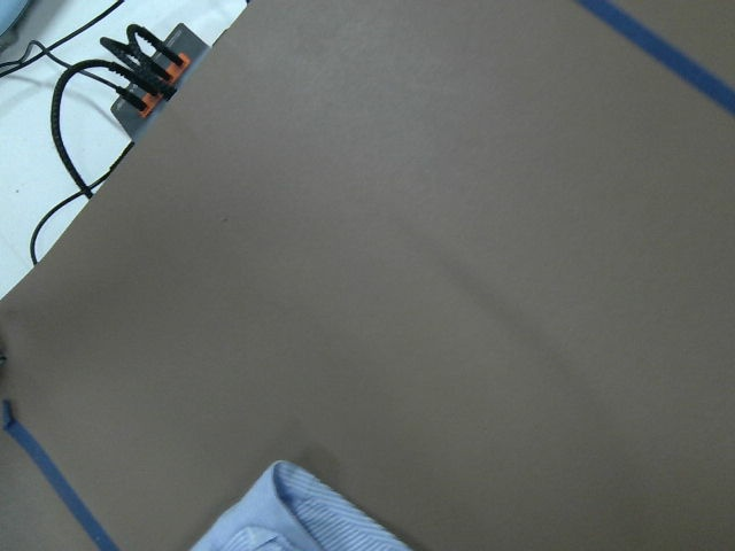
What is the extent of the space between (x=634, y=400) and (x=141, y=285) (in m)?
0.276

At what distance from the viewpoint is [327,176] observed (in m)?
0.300

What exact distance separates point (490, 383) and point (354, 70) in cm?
18.8

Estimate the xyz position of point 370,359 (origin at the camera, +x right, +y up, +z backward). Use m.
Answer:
(0.001, -0.046, -0.283)

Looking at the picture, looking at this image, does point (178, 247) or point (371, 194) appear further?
point (178, 247)

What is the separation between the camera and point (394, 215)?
0.947 feet

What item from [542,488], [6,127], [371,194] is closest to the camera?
[542,488]

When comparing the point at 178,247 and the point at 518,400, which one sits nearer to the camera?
the point at 518,400

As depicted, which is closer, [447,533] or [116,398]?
[447,533]

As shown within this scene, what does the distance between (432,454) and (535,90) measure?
19.6 centimetres

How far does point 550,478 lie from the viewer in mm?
255

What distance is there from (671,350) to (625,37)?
0.159 metres

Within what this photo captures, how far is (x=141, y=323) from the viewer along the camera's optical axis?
31.7cm

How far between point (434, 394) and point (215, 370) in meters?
0.126

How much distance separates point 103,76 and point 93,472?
328 millimetres

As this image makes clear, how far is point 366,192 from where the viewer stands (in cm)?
29.4

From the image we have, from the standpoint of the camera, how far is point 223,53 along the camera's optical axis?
0.321m

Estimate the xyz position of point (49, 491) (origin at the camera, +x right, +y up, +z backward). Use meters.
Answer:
(-0.194, -0.133, -0.322)

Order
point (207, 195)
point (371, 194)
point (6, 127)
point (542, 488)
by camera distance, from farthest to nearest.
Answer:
point (6, 127), point (207, 195), point (371, 194), point (542, 488)

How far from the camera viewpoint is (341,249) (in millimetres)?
294

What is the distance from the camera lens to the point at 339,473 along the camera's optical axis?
0.282 metres

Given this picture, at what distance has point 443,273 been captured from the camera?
278 mm

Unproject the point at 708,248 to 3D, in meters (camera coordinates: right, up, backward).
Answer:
(0.161, 0.012, -0.252)
